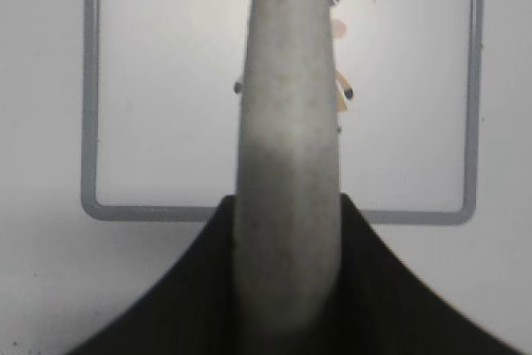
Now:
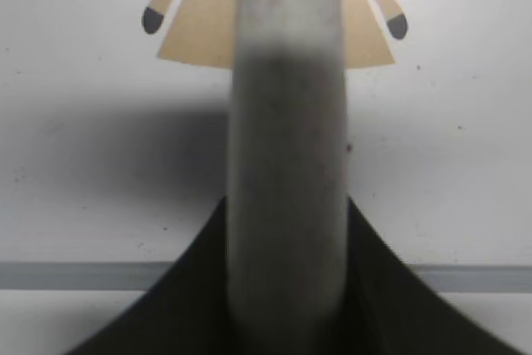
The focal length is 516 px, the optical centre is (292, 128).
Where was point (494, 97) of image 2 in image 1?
[391, 127]
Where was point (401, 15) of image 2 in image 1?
[350, 88]
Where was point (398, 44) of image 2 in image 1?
[349, 102]
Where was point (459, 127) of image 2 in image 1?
[376, 140]
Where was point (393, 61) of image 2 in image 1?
[347, 110]
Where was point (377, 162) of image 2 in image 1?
[340, 156]
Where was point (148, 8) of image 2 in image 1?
[238, 83]
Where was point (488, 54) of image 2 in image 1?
[388, 108]
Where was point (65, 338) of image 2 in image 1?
[181, 248]
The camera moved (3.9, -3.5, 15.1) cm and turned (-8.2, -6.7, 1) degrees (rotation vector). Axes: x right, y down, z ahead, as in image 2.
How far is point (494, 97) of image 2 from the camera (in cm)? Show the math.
Same point in image 1: (391, 127)
Lens distortion: small
With the camera's turn undone = (391, 127) rotated by (8.2, 6.7, -1) degrees = (456, 49)
Disparity in y = 49 − 97 = -48 px
Pixels from centre = 49 − 128 = -79 px
Depth = (focal length × move down − pixels from centre × move ahead) / disparity = (516 × (-3.5) − (-79) × 15.1) / (-48) = (-1806 − (-1192.9)) / (-48) = -613.1 / (-48) = 12.8 cm
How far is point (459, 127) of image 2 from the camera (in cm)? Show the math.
Same point in image 1: (376, 140)
Lens distortion: small
With the camera's turn undone = (376, 140) rotated by (8.2, 6.7, -1) degrees = (440, 63)
Disparity in y = 63 − 127 = -64 px
Pixels from centre = 63 − 128 = -65 px
Depth = (focal length × move down − pixels from centre × move ahead) / disparity = (516 × (-3.5) − (-65) × 15.1) / (-64) = (-1806 − (-981.5)) / (-64) = -824.5 / (-64) = 12.9 cm
